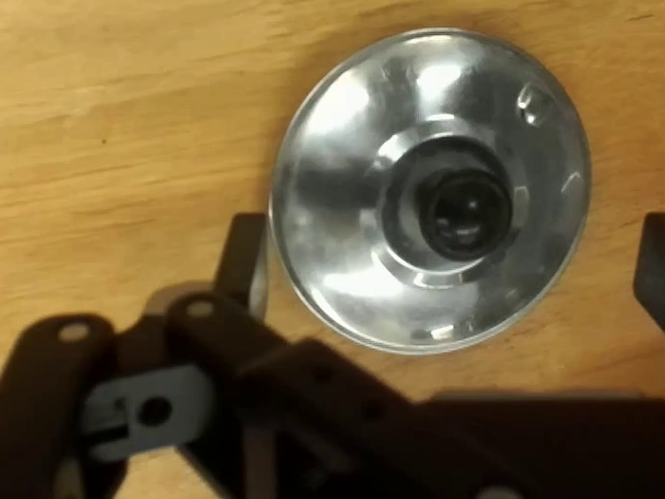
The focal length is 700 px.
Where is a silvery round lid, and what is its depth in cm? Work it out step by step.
Location: (429, 179)
Endpoints: (386, 350), (474, 34)
Span in the image = √((474 - 386)² + (350 - 34)²) = 328 px
Real span ≈ 9.5 cm
Depth = focal length · real span / span in the image = 700 · 9.5 / 328 = 20.3 cm
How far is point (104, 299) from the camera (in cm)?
20.3
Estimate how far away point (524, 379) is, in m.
0.230
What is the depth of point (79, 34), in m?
0.189
